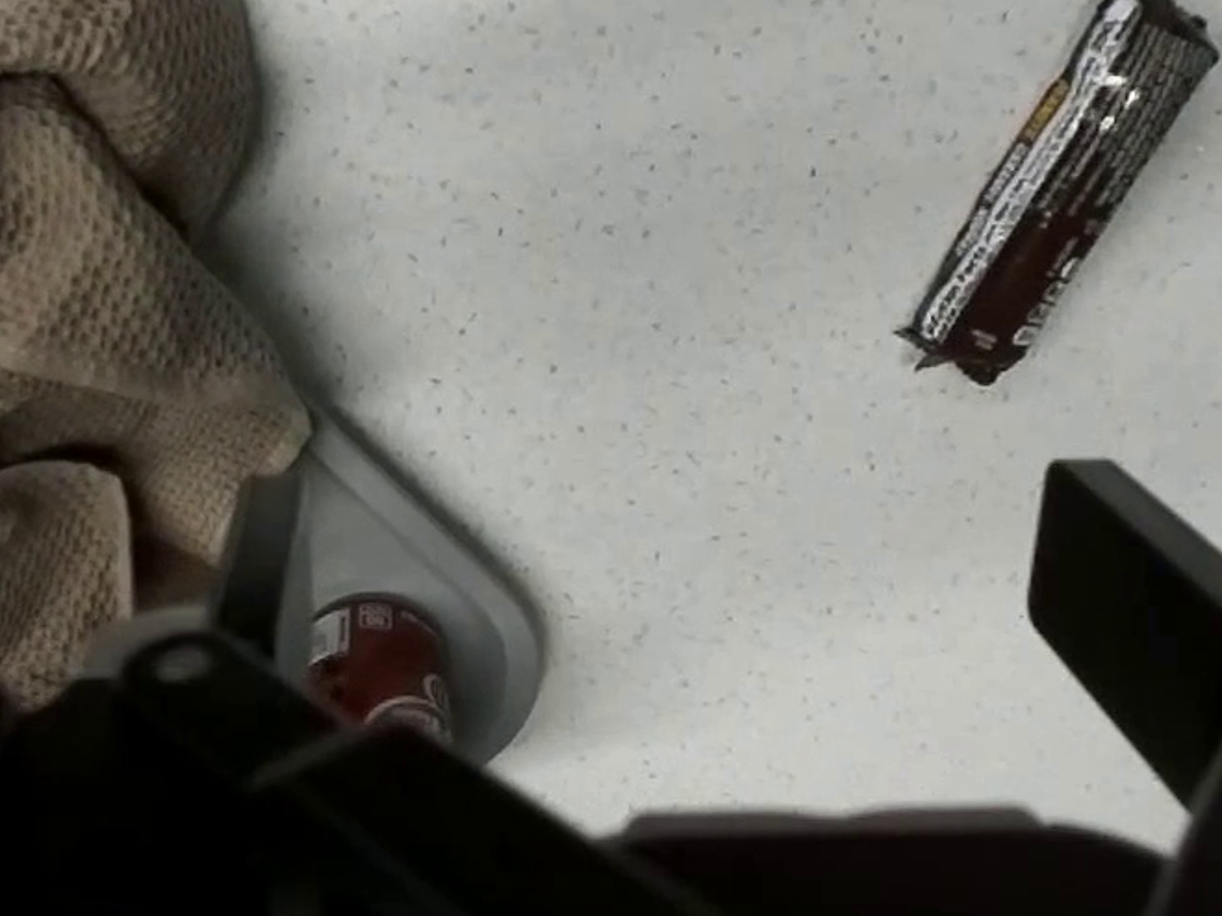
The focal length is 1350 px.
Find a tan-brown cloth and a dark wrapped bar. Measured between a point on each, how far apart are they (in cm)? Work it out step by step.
Tan-brown cloth: pixel (56, 199), depth ≈ 35.6 cm
Dark wrapped bar: pixel (1065, 182), depth ≈ 39.5 cm
Gap in the image plane ≈ 28.4 cm
Depth gap = 39.5 − 35.6 = 3.9 cm
Straight-line distance = √(gap in the image plane² + depth gap²) = √(28.4² + 3.9²) = 28.7 cm
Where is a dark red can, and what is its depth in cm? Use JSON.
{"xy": [386, 666], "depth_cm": 44.8}
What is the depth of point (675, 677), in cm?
50.8
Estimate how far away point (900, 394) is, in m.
0.455
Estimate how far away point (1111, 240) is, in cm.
43.2
